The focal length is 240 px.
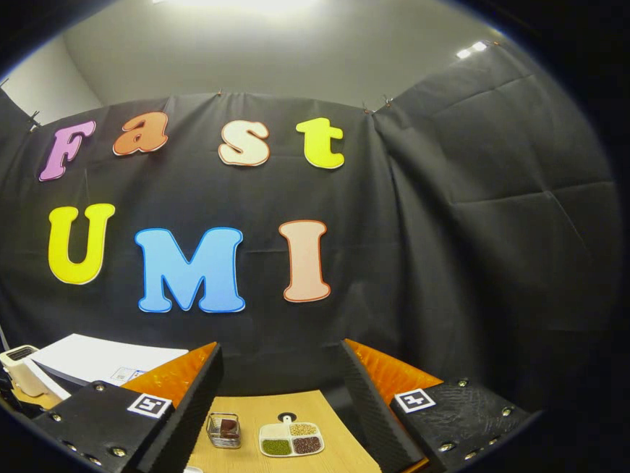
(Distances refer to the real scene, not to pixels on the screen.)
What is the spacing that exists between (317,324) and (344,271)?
22.0 cm

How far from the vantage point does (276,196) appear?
74.9cm

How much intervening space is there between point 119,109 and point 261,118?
62.7cm

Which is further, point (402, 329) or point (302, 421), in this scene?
point (402, 329)

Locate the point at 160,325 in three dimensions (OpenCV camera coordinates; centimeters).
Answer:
(-44.9, 30.0, 52.2)

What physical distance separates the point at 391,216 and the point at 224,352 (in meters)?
0.781

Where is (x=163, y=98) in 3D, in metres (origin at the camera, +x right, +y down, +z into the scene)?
(-0.585, -0.671, 0.635)

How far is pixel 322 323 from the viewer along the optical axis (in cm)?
72.4

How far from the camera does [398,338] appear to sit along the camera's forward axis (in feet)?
2.392

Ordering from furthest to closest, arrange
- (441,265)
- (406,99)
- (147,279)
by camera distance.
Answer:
(406,99) > (441,265) > (147,279)

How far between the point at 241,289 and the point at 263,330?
0.538 ft

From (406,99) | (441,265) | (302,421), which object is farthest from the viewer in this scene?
(406,99)

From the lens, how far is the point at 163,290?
0.556 meters

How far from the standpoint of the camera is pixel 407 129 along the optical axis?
78.5 cm

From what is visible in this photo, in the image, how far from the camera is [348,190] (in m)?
0.854

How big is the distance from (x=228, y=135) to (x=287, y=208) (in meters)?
0.377

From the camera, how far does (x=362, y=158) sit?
2.950ft

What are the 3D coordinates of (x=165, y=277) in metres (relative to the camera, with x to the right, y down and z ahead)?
(-0.434, 0.133, 0.562)

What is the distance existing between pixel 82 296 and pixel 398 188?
119.2 cm

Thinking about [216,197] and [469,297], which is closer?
[469,297]

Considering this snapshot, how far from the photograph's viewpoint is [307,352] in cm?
67.9

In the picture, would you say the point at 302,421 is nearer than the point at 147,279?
Yes

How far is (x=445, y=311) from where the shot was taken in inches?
23.76
